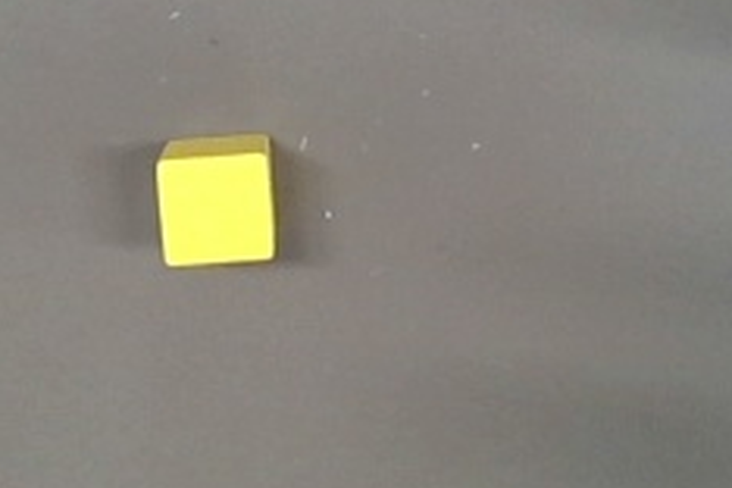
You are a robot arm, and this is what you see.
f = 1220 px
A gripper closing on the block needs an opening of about 5.1 centimetres.
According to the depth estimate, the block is 54.3 centimetres from the camera.
